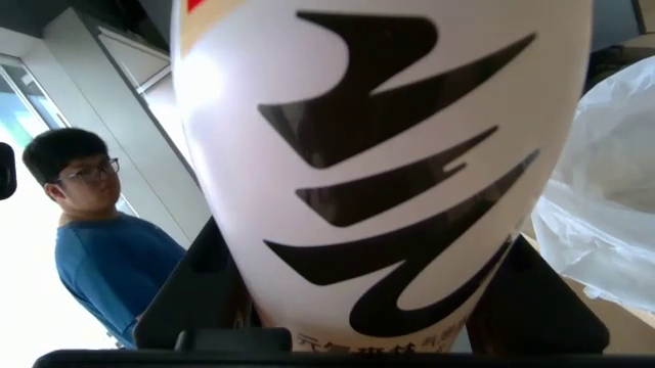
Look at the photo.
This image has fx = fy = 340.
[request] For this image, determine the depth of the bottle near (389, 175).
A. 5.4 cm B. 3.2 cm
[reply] A. 5.4 cm
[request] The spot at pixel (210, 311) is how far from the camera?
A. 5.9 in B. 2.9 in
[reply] B. 2.9 in
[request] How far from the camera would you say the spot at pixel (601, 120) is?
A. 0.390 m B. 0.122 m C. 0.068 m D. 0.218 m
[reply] A. 0.390 m
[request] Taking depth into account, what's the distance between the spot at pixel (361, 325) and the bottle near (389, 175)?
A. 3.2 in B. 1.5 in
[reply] B. 1.5 in
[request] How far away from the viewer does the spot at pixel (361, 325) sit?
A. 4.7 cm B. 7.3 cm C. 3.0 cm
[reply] B. 7.3 cm
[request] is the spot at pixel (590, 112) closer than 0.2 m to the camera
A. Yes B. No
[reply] B. No
